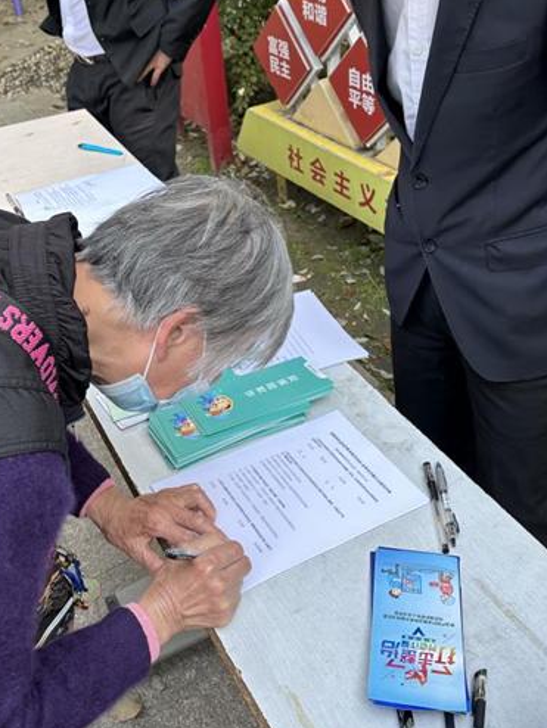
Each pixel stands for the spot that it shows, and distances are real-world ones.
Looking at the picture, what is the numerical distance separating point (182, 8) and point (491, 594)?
2.29 m

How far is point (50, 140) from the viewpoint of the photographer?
2.73 m

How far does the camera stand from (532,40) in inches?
51.9

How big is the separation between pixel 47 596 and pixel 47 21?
101 inches

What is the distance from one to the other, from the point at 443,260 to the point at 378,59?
0.42 metres

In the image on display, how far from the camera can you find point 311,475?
1.46m

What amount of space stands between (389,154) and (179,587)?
2559 millimetres

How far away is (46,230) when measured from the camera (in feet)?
3.55

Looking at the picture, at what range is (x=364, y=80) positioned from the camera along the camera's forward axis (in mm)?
3285

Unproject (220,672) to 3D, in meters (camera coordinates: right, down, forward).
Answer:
(-0.14, 0.79, 2.18)

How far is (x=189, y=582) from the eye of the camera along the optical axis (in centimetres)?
121

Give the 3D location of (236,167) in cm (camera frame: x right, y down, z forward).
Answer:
(-21, -115, 472)

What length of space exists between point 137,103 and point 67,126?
30cm

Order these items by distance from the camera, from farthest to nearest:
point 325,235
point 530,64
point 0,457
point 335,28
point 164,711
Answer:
point 325,235 → point 335,28 → point 164,711 → point 530,64 → point 0,457

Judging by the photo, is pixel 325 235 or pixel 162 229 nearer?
pixel 162 229

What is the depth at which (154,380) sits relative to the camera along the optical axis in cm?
119

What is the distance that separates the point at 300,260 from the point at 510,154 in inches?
96.4

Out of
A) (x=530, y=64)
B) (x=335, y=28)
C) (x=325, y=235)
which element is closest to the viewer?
(x=530, y=64)

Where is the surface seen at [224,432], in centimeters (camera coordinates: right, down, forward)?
(-9, 12, 154)

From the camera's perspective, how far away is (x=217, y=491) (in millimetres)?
1431

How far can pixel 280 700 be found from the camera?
114cm

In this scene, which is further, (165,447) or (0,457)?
(165,447)

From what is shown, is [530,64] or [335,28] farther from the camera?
[335,28]
